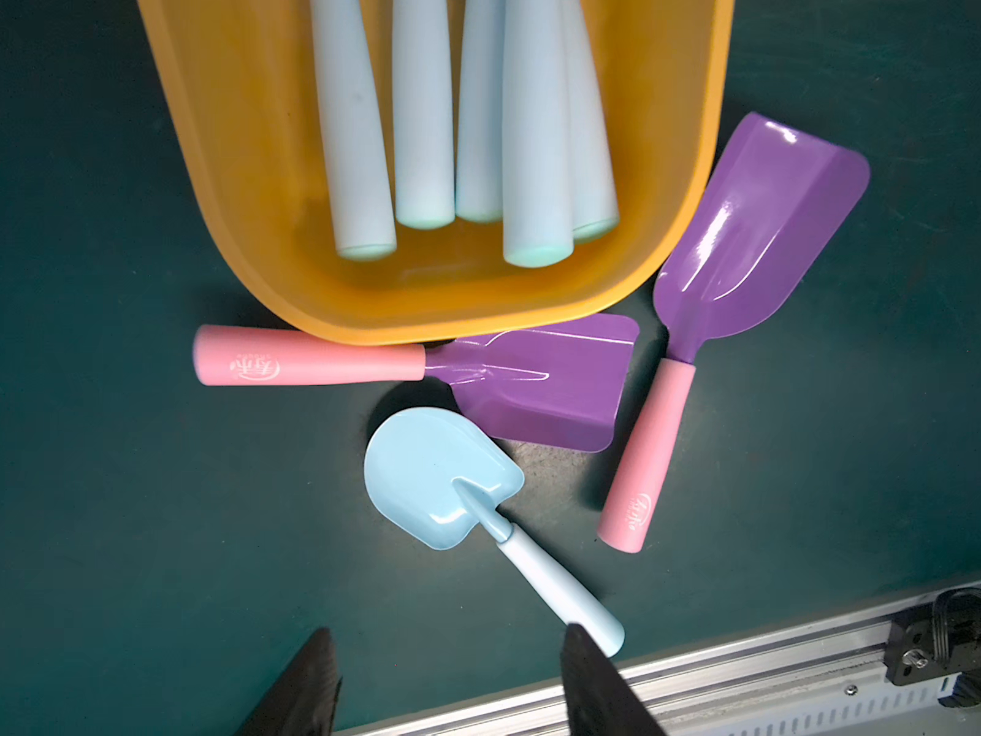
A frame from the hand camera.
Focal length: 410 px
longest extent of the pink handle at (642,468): 10.5 cm.
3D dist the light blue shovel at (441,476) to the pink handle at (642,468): 11.3 cm.
